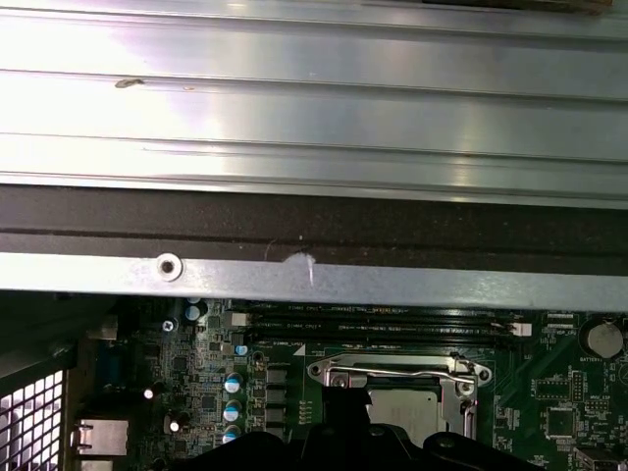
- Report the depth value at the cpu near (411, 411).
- about 20.7 centimeters
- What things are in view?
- A green motherboard with a processor in its socket, memory slots, capacitors, a coin battery, a ridged metal bar and a dark gripper are in view.
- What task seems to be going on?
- The gripper seems to be working at the processor socket of a computer motherboard.
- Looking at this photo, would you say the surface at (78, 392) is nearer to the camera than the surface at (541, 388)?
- yes
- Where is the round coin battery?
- It is on the green circuit board, to the right of the processor socket.
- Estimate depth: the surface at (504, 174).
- about 25.7 centimeters
